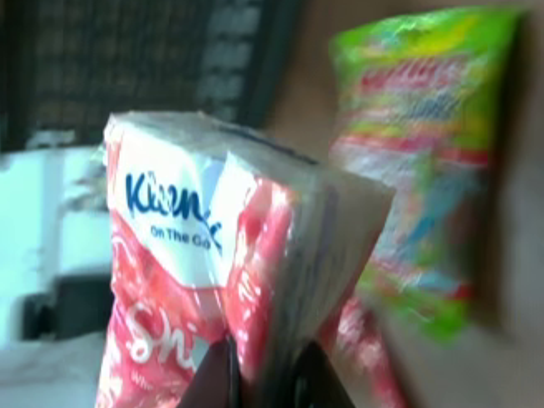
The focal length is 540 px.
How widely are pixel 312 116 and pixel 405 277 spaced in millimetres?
219

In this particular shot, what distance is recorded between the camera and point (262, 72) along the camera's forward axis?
553 millimetres

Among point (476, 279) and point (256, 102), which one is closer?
point (476, 279)

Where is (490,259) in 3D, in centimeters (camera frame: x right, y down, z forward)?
(11.8, 3.0, 29.3)

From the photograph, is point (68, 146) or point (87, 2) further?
point (68, 146)

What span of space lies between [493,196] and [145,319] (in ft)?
0.763

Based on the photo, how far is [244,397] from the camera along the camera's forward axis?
85mm

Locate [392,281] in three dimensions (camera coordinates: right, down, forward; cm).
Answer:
(7.4, 4.7, 33.5)

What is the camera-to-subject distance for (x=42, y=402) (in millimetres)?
430

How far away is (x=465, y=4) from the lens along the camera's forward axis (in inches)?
12.22

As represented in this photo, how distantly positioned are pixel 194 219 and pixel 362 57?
0.304m

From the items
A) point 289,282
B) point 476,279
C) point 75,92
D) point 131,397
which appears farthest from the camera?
point 75,92

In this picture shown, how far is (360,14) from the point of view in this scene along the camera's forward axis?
16.41 inches

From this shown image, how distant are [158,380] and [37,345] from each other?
16.00 inches

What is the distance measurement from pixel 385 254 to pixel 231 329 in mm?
258

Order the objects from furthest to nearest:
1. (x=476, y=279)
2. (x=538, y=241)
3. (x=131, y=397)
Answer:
1. (x=476, y=279)
2. (x=538, y=241)
3. (x=131, y=397)

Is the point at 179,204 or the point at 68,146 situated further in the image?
the point at 68,146

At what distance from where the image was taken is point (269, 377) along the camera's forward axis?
0.282ft

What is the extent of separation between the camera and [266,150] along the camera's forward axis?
105 millimetres

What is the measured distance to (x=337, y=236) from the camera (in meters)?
0.090

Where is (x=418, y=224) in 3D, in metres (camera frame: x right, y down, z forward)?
(0.083, 0.011, 0.305)

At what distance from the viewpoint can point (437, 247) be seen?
29.6 centimetres
